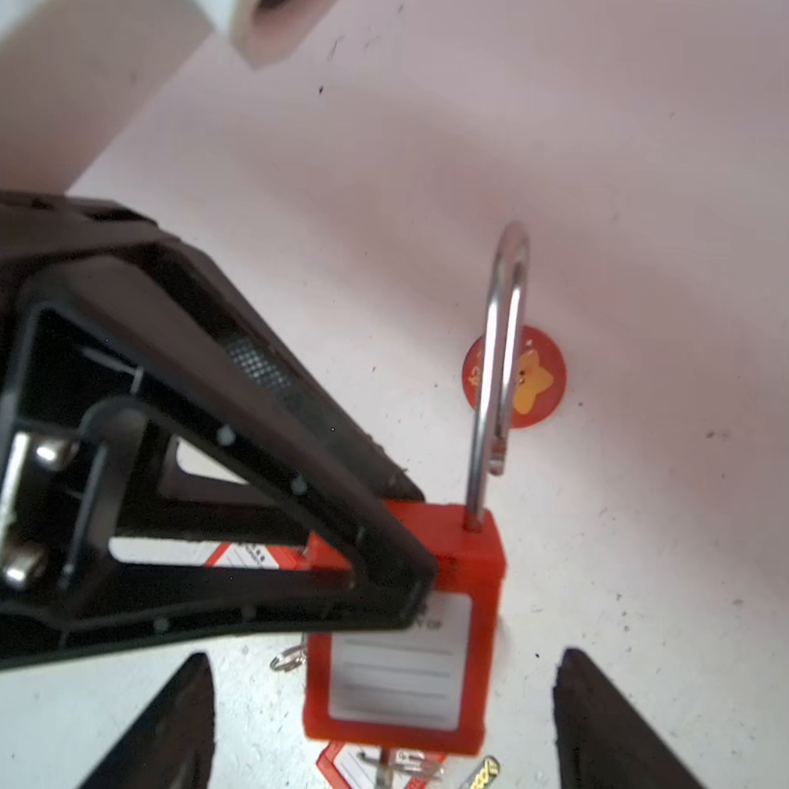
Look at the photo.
Say the robot moves its gripper 0.02 m forward in the direction it's pointing. Would the fingertips end up short of where they'd be level with the padlock @ (x=398, y=690)? No.
From the gripper's point of view, is the padlock @ (x=398, y=690) at most 0.03 m off center from its aim line? Yes.
